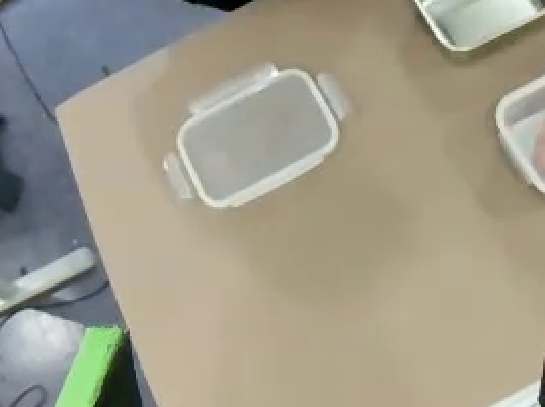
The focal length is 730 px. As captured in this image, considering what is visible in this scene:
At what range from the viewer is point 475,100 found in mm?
845

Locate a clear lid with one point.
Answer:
[256,136]

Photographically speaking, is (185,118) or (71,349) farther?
(71,349)

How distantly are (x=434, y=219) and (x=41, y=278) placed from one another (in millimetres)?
1332

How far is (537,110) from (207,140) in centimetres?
40.3

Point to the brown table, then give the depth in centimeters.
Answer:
[363, 310], 80.2 centimeters

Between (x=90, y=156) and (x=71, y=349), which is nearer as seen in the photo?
(x=90, y=156)

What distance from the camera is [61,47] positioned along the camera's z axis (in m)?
2.161

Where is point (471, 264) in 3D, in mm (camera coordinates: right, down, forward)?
(217, 69, 789)

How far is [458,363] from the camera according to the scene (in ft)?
2.493

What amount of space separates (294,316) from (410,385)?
0.150m

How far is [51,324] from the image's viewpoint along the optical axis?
1894mm

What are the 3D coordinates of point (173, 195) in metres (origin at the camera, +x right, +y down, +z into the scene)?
(-0.122, -0.009, 0.901)

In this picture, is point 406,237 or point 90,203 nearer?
point 406,237

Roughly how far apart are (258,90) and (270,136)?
0.067 metres

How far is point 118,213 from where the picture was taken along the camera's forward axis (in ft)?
2.993

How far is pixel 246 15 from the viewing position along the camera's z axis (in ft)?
3.148

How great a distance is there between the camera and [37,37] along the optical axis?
7.202 ft

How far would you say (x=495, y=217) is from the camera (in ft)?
2.617
